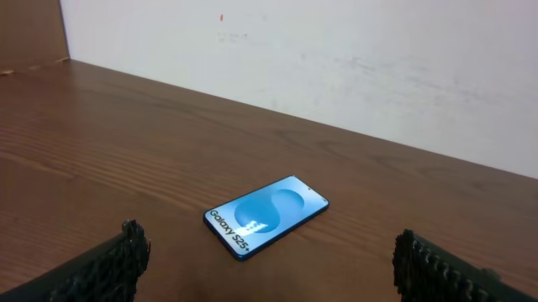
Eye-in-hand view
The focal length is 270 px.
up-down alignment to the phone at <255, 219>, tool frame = down by 0.141 meters
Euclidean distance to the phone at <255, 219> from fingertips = 0.231 meters
